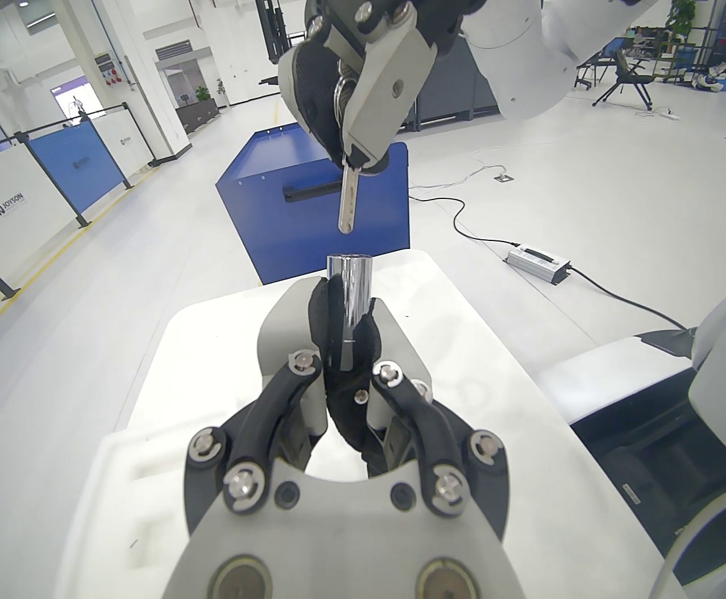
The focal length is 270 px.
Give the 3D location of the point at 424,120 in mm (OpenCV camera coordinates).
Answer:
(840, -2425, 3693)

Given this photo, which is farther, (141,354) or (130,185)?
(130,185)

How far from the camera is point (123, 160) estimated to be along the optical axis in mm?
3979

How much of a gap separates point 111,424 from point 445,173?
3018 mm

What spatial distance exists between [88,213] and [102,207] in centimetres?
23.5

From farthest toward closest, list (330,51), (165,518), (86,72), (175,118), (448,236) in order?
(175,118)
(86,72)
(448,236)
(165,518)
(330,51)

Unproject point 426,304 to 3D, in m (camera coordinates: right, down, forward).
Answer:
(0.115, 0.009, 0.508)

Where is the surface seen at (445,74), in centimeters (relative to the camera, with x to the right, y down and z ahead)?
(102.2, -278.3, 332.6)

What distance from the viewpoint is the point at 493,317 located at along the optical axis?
1272 mm

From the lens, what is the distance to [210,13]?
15.369ft

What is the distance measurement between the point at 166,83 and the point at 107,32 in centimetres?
166.9

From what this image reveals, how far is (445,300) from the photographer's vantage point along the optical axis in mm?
507

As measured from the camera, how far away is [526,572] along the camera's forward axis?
22.7 cm

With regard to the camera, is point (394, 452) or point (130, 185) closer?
point (394, 452)

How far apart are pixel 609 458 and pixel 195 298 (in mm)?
1973

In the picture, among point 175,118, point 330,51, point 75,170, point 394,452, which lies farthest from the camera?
point 175,118

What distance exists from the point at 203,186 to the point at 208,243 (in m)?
1.837

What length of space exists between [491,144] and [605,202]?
1.583 metres

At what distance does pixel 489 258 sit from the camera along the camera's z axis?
62.76 inches

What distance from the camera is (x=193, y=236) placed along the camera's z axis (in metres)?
2.382

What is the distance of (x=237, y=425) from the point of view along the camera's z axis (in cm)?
7.5

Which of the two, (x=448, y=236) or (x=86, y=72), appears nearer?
(x=448, y=236)

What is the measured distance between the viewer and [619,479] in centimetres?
53.1
